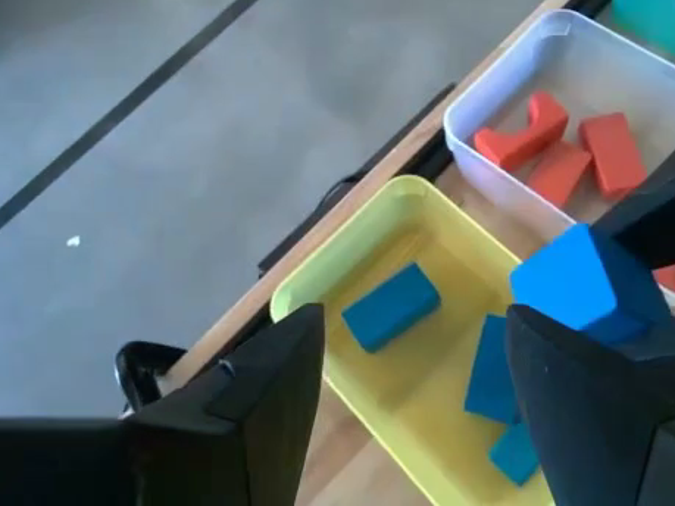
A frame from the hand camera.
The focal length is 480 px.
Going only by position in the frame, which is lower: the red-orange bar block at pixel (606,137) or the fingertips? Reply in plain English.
The fingertips are lower in the frame.
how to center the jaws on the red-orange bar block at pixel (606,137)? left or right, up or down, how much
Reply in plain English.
Centering the claw on the red-orange bar block at pixel (606,137) means moving it 15.0 centimetres right and 1.3 centimetres up.
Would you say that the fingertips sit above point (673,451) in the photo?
Yes.
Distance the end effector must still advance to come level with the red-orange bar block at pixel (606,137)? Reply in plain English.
The approach-axis offset between the TCP and the red-orange bar block at pixel (606,137) is 24.7 centimetres.
